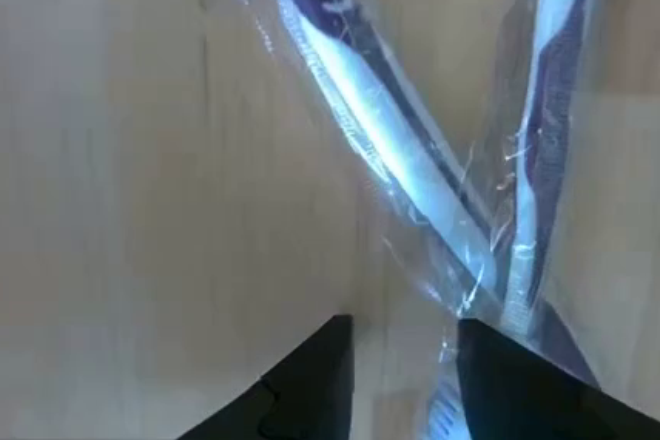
- vertical gripper jog to the wrapped toothbrush at <386, 127> in wrist frame: Up: 0.047m
- the wrapped toothbrush at <386, 127> horizontal offset from tool tip: Left: 0.005m
- the wrapped toothbrush at <386, 127> camera depth: 0.095m
